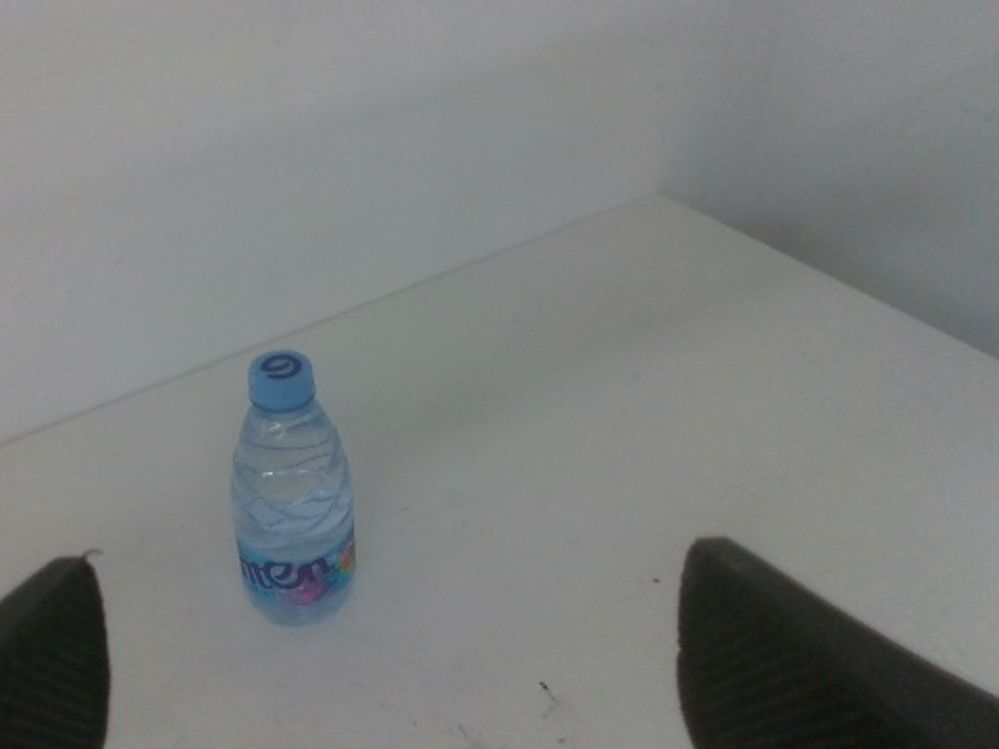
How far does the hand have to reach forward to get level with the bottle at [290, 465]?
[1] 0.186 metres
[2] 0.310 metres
2
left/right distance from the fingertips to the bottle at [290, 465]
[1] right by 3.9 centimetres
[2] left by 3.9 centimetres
2
